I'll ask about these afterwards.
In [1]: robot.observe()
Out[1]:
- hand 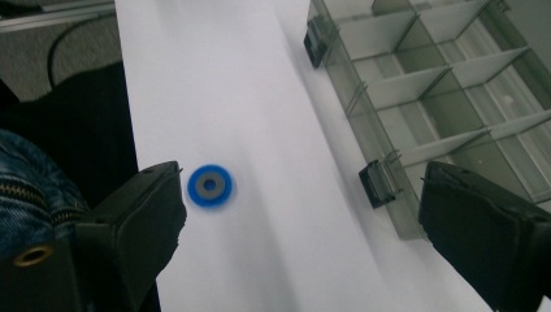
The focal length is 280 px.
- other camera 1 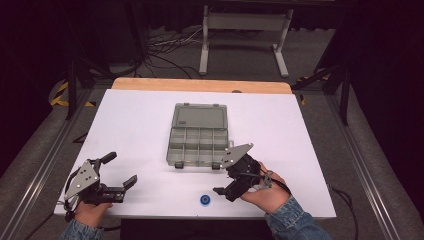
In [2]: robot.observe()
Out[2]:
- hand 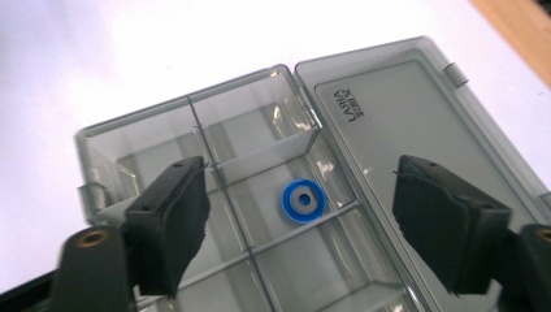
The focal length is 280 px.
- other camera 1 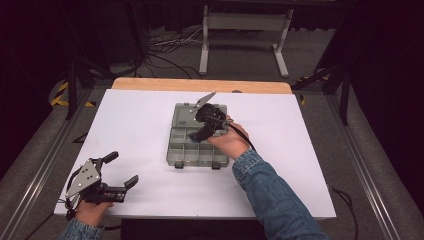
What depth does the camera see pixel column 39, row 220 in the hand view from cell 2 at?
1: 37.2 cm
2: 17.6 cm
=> 2
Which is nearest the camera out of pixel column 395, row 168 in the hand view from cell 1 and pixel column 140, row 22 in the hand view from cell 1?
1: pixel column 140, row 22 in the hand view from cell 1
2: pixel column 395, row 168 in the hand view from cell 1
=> 2
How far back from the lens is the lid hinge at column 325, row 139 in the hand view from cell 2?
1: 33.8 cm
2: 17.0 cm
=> 2
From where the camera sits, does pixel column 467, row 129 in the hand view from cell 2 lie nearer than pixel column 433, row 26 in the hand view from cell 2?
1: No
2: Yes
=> 2
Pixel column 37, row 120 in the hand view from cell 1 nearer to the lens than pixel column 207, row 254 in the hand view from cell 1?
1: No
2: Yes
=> 1
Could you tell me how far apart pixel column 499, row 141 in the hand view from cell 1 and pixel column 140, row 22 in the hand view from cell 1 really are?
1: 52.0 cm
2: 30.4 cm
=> 2
